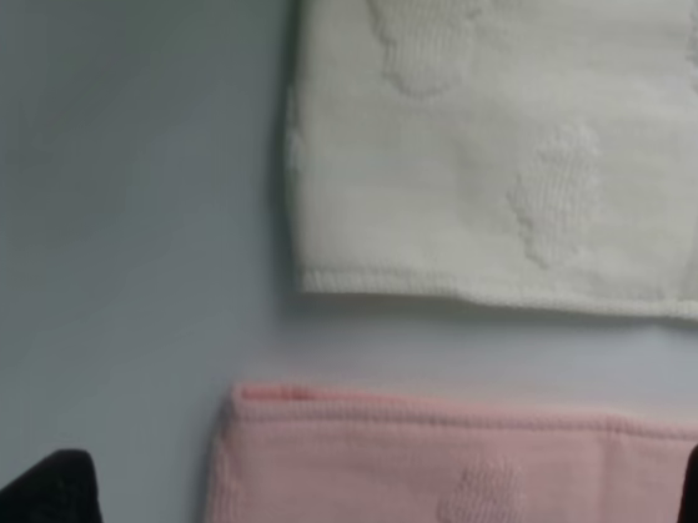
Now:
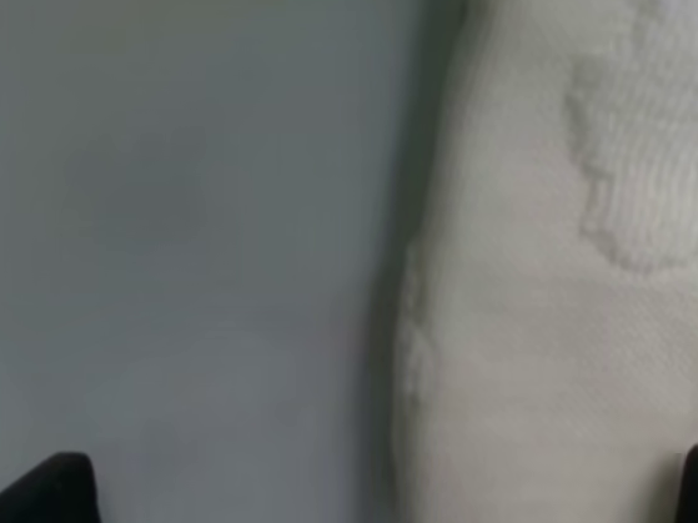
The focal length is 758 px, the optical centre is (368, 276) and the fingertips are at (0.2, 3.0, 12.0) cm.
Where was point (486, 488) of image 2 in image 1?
[339, 222]
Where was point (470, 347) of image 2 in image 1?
[325, 139]
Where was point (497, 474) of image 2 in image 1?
[345, 214]
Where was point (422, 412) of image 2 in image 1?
[300, 178]
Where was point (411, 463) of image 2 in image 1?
[295, 209]
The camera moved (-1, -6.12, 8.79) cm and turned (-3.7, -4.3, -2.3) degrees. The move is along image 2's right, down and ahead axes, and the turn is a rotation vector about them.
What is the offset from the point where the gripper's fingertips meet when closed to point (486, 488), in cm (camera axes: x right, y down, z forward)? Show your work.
Match in image 1: (339, 222)
Lens distortion: small
With the camera's turn undone = (339, 222) rotated by (3.7, 4.3, 2.3) degrees = (399, 173)
Shift in y = 173 − 488 = -315 px
Pixels from centre = 173 − 276 = -103 px
Depth = (focal length × move down − pixels from centre × move ahead) / shift = (758 × (-6.12) − (-103) × 8.79) / (-315) = (-4638.96 − (-905.37)) / (-315) = -3733.59 / (-315) = 11.9 cm
Right of the camera = (x − centre x) × depth / focal length = (486 − 368) × 11.9 / 758 = 1.9 cm
Down from the camera = (y − centre y) × depth / focal length = (488 − 276) × 11.9 / 758 = 3.3 cm
From the fingertips = (right, down, depth) − fingertips = (1.9, 3.3, 11.9) − (0.2, 3.0, 12.0) = (1.7, 0.3, -0.1) cm
Between the fingers? yes
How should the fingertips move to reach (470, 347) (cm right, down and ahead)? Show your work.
Match in image 1: (325, 139)
Lens distortion: small
With the camera's turn undone = (325, 139) rotated by (3.7, 4.3, 2.3) degrees = (388, 87)
Shift in y = 87 − 347 = -260 px
Pixels from centre = 87 − 276 = -189 px
Depth = (focal length × move down − pixels from centre × move ahead) / shift = (758 × (-6.12) − (-189) × 8.79) / (-260) = (-4638.96 − (-1661.31)) / (-260) = -2977.65 / (-260) = 11.5 cm
Right of the camera = (x − centre x) × depth / focal length = (470 − 368) × 11.5 / 758 = 1.5 cm
Down from the camera = (y − centre y) × depth / focal length = (347 − 276) × 11.5 / 758 = 1.1 cm
From the fingertips = (right, down, depth) − fingertips = (1.5, 1.1, 11.5) − (0.2, 3.0, 12.0) = (1.3, -1.9, -0.5) cm
Between the fingers? no
